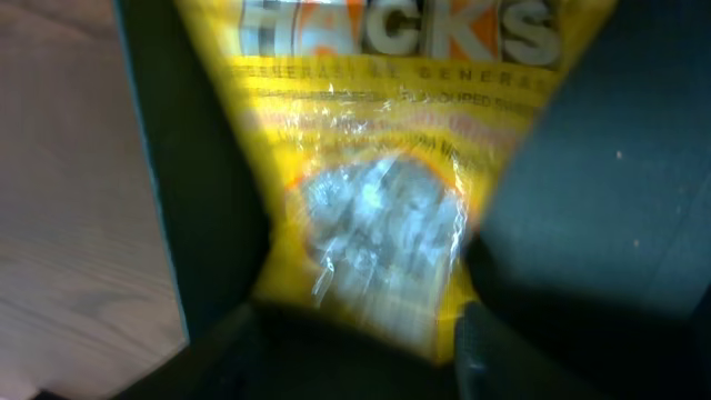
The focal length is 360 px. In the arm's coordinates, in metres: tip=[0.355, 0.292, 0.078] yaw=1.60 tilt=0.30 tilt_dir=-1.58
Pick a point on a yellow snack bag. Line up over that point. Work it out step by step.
Yellow snack bag: pixel (386, 93)
Where the gripper would land: (390, 241)
Offset right in the picture ≈ -0.003 m
Offset up in the picture ≈ 0.055 m
Picture right, in the arm's axes = (cos(yaw), sin(yaw)) = (cos(1.60), sin(1.60)) = (-0.029, 1.000)
Picture up, in the arm's axes = (-sin(yaw), cos(yaw)) = (-1.000, -0.029)
Move = offset right × picture right + offset up × picture up = -0.003 × (-0.029, 1.000) + 0.055 × (-1.000, -0.029) = (-0.055, -0.005) m
Goal = tip + move = (0.355, 0.292) + (-0.055, -0.005) = (0.300, 0.287) m
Distance to move = √((-0.055)² + (-0.005)²) = 0.055 m
Lined up before moving (within 0.02 m)? 0.055 ≥ 0.02, so no
